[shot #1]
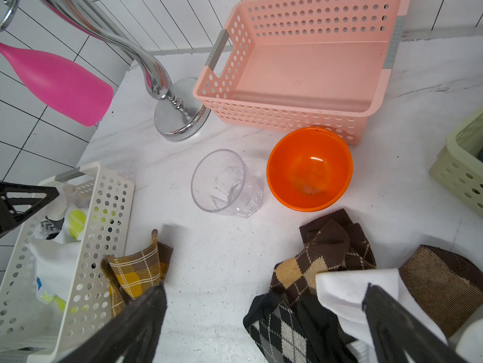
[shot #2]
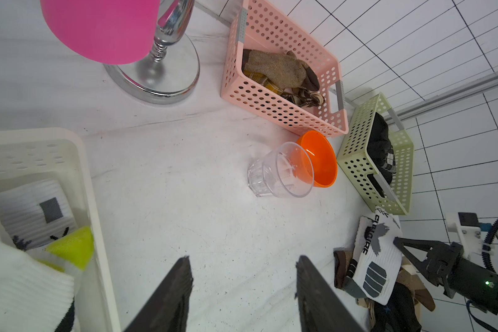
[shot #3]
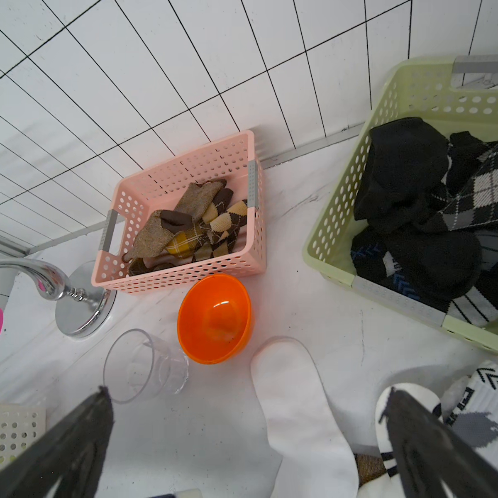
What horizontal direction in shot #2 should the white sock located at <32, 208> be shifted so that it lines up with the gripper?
Right

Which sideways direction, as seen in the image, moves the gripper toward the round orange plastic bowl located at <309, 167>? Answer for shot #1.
Right

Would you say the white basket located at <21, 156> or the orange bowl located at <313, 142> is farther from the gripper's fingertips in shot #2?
The orange bowl

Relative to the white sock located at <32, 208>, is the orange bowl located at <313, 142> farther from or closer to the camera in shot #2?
Farther

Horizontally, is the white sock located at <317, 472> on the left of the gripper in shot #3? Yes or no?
No

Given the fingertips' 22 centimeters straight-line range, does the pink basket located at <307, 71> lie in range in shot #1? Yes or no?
No

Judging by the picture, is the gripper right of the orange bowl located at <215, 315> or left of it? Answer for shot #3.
Right

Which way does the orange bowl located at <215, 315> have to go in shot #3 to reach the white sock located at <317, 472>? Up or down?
Down

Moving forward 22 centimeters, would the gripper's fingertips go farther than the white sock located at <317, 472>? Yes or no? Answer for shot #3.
Yes

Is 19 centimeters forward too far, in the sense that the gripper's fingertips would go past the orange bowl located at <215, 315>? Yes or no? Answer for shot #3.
No

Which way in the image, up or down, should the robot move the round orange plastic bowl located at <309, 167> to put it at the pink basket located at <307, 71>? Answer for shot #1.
Up

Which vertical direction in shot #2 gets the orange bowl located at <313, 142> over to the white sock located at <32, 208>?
Down

